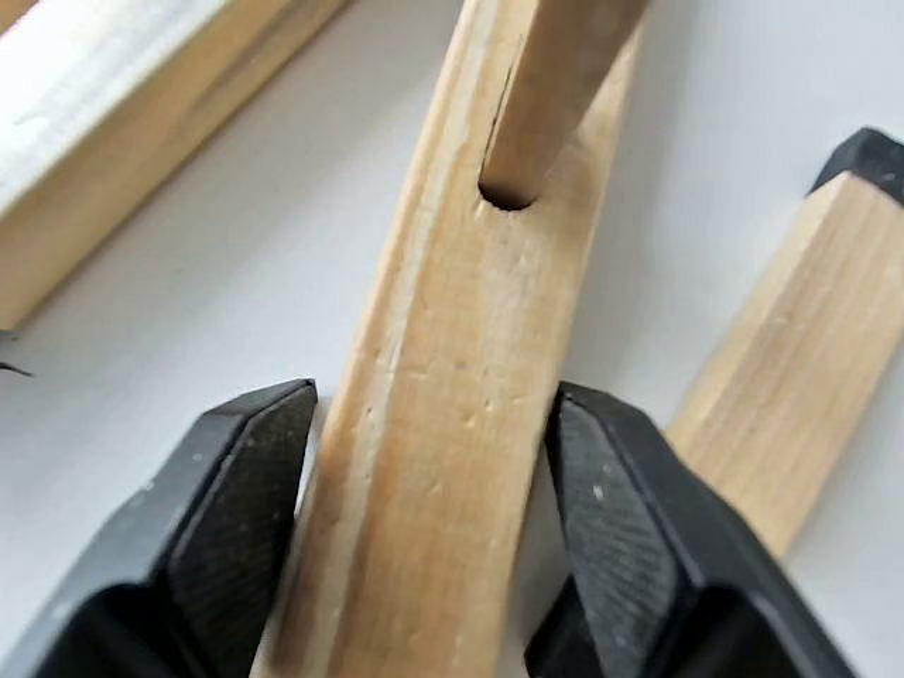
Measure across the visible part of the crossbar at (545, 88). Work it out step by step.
Actual size ≈ 1.2 cm
Opposite edges: (511, 69), (586, 111)
Size in the image = √((586 − 511)² + (111 − 69)²) = 86 px
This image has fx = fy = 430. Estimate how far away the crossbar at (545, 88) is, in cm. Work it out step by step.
Depth = focal length × actual size ÷ size in the image = 430 × 1.2 ÷ 86 = 6.0 cm
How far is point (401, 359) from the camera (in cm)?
8.0
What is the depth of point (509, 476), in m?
0.079
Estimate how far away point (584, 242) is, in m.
0.086
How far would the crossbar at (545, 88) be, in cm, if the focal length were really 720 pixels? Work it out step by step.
Depth = focal length × actual size ÷ size in the image = 720 × 1.2 ÷ 86 = 10.0 cm
